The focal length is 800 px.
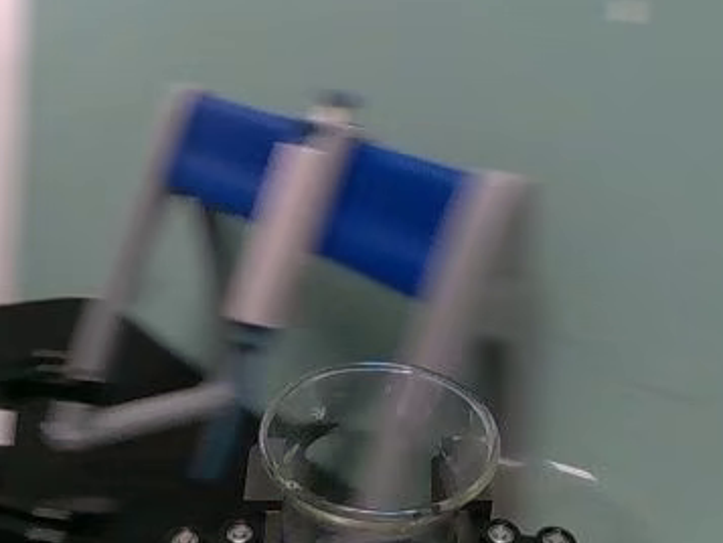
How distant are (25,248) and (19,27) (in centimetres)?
28.2

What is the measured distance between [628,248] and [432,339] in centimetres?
12.8

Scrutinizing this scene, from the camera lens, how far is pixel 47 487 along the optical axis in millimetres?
535

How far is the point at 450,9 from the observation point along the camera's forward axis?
0.50m

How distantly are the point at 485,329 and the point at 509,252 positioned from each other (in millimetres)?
39

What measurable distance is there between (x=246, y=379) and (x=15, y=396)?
121 mm

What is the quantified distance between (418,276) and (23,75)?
78.5 cm

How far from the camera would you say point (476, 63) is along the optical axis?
487mm

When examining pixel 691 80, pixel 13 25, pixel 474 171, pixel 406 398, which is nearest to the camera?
pixel 406 398

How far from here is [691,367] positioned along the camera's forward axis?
1.353 feet

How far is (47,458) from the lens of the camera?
0.56 metres

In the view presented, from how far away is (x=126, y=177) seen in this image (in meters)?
0.81

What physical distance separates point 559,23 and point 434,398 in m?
0.34

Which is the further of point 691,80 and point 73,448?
point 73,448

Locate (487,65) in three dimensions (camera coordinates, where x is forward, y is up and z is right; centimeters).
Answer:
(48.0, 12.5, 7.6)

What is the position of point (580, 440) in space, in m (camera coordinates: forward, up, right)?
(0.462, -0.095, 0.123)

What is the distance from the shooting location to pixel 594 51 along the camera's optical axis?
1.409ft

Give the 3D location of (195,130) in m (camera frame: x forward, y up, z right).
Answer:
(0.538, 0.097, -0.114)

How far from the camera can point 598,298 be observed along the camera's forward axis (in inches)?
17.54

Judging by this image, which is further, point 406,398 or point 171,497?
point 171,497

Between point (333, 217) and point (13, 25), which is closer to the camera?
point (333, 217)

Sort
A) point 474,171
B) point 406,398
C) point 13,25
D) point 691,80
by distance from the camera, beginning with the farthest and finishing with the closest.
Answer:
point 13,25, point 474,171, point 691,80, point 406,398

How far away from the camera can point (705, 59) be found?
1.274 ft
